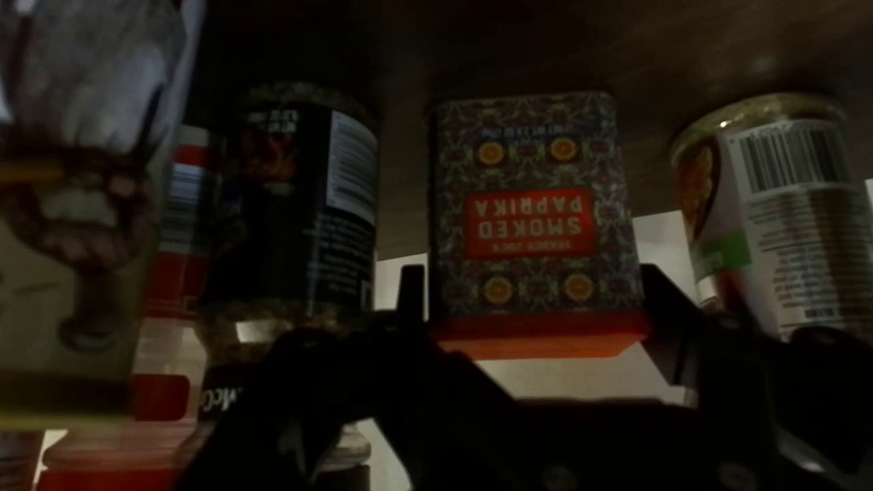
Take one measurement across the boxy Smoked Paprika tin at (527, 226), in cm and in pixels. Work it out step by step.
Real span: about 5.9 cm
Endpoints: (428, 231), (631, 222)
Apparent span = sqrt((631 - 428)^2 + (231 - 222)^2) = 203 px
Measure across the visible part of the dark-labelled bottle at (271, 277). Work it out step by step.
Real span: about 4.6 cm
Endpoints: (209, 268), (371, 292)
Apparent span = sqrt((371 - 209)^2 + (292 - 268)^2) = 164 px
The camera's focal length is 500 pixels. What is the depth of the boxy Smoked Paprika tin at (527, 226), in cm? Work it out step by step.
Depth = focal length * real span / apparent span = 500 * 5.9 / 203 = 14.5 cm
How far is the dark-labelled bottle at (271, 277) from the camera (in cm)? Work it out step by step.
Depth = focal length * real span / apparent span = 500 * 4.6 / 164 = 14.0 cm
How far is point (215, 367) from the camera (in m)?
0.131
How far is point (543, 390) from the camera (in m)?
0.342
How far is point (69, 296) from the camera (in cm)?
7.5
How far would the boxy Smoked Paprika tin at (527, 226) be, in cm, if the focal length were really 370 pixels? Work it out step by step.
Depth = focal length * real span / apparent span = 370 * 5.9 / 203 = 10.8 cm
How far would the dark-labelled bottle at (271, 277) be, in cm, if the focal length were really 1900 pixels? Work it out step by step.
Depth = focal length * real span / apparent span = 1900 * 4.6 / 164 = 53.3 cm
